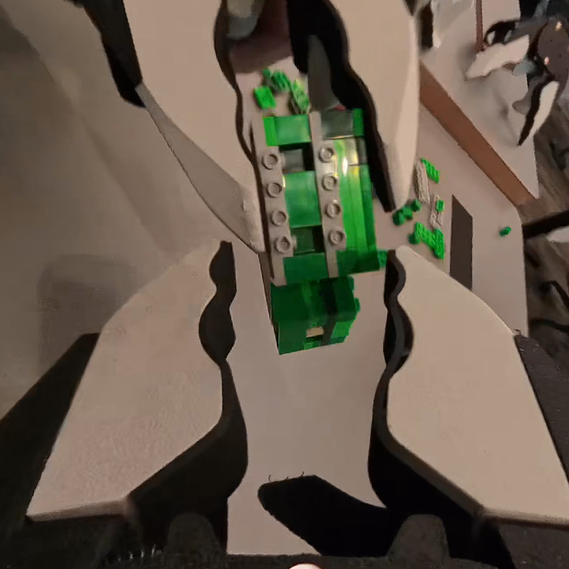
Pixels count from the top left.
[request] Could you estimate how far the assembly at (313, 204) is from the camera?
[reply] about 132 millimeters
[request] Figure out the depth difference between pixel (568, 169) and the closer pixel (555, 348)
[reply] about 1160 millimeters
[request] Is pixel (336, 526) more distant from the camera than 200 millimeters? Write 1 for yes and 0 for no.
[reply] 1
